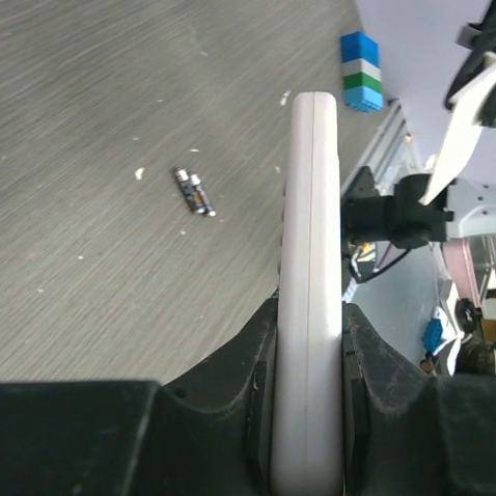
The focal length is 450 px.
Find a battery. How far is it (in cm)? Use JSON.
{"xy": [182, 178], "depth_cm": 38.8}
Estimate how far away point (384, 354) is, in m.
0.094
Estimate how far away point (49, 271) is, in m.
0.295
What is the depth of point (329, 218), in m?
0.128
